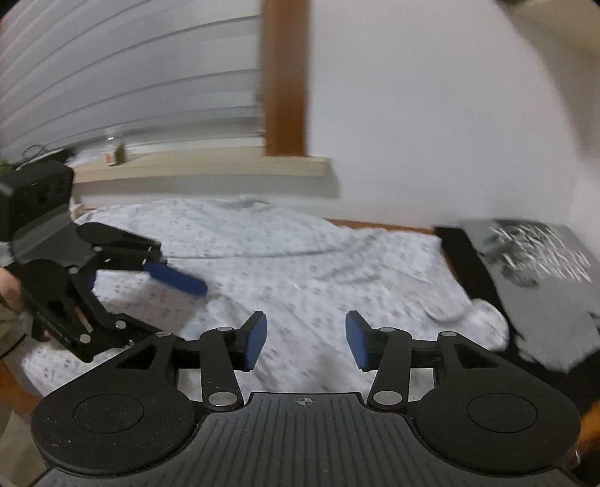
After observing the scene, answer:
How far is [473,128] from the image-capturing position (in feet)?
1.316

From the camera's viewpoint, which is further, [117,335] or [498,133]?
[498,133]

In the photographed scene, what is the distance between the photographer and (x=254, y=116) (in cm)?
51.1

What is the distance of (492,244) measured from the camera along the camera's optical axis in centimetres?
39.3

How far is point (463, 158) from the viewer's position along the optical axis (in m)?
0.429

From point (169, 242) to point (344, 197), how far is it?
31.1 centimetres

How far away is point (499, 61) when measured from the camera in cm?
32.5

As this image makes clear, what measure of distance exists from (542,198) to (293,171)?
1.700 feet

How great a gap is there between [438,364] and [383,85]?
44.9 centimetres

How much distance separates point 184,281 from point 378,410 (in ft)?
0.706

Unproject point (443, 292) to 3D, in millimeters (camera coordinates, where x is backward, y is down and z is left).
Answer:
(-322, 54, -172)

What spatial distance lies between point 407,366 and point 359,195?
0.444 metres

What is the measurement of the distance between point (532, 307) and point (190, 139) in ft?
2.309

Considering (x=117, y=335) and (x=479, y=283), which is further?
(x=479, y=283)

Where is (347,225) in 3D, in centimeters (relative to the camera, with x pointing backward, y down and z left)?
(-50.1, -4.4, -7.1)

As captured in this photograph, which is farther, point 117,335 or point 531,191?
point 531,191

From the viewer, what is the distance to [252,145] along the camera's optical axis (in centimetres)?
56.9

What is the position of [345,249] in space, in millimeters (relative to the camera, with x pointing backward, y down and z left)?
(-403, -1, -54)

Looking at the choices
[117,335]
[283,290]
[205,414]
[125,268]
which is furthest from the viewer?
[283,290]

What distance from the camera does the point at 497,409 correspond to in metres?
0.045

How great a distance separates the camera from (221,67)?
468 mm

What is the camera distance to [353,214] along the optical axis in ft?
1.669

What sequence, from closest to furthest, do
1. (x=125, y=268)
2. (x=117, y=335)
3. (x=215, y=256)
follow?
(x=117, y=335), (x=125, y=268), (x=215, y=256)
